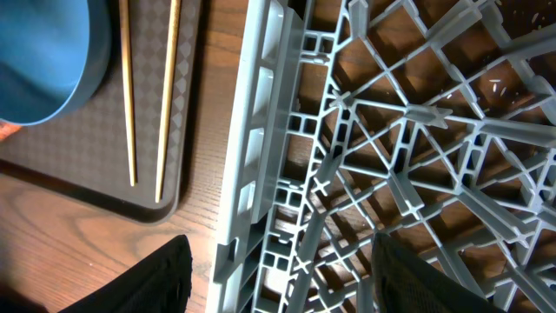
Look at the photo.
Prompt: Depth-wise, the spot at pixel (363, 148) or the spot at pixel (137, 292): which comes first? Reply in plain English.
Response: Should be the spot at pixel (137, 292).

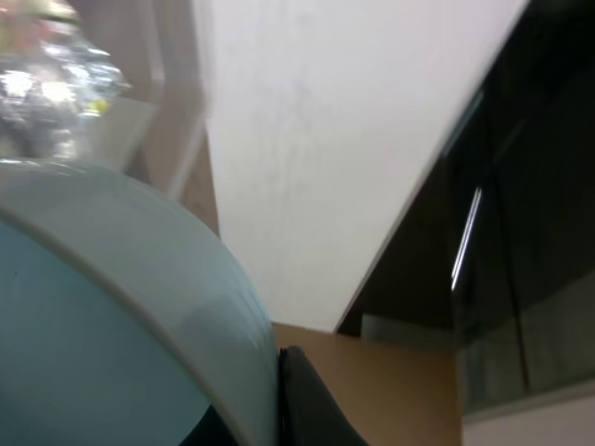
Prompt: Depth-wise, the spot at pixel (506, 358) or the spot at pixel (197, 193): which comes first? Reply in plain English.
Response: Should be the spot at pixel (197, 193).

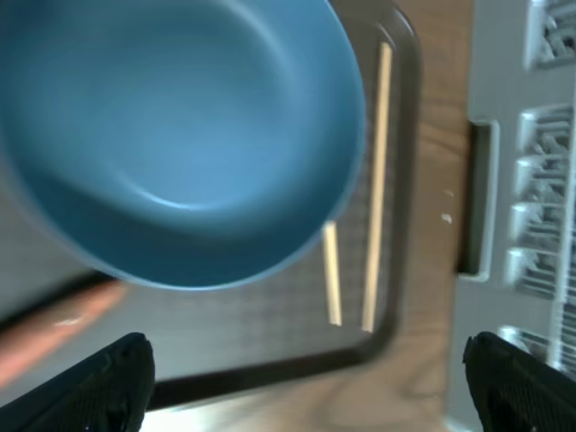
Prompt: Depth-wise, the spot at pixel (113, 261) or the spot at pixel (419, 232): which comes first? Reply in plain English.
Response: Should be the spot at pixel (113, 261).

